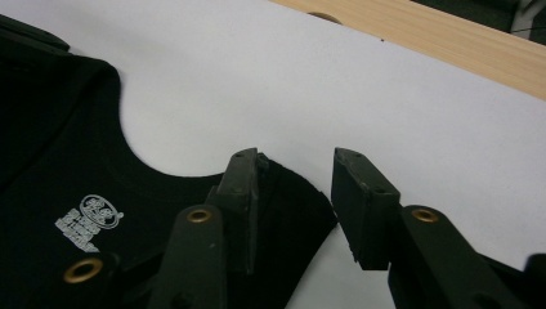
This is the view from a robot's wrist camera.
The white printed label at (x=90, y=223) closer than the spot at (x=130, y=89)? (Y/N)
Y
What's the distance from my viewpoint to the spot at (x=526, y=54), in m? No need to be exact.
The camera is 0.24 m from the spot at (x=526, y=54).
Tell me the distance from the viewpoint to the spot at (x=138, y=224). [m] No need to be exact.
0.14 m.
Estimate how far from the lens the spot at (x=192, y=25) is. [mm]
Approximately 207 mm.
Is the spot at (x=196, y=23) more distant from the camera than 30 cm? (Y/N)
N
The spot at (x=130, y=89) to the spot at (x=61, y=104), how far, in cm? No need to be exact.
They're about 4 cm apart.
